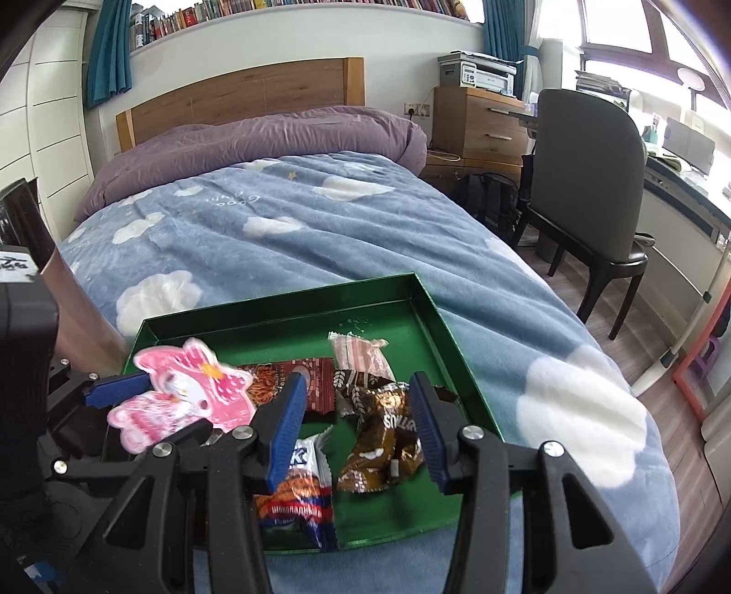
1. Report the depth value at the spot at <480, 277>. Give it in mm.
315 mm
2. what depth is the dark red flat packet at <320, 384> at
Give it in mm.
210 mm
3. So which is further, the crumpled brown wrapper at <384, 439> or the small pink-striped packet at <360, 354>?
the small pink-striped packet
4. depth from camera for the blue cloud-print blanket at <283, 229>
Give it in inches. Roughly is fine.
16 in
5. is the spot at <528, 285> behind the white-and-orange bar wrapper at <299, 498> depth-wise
yes
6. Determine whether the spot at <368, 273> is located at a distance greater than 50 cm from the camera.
no
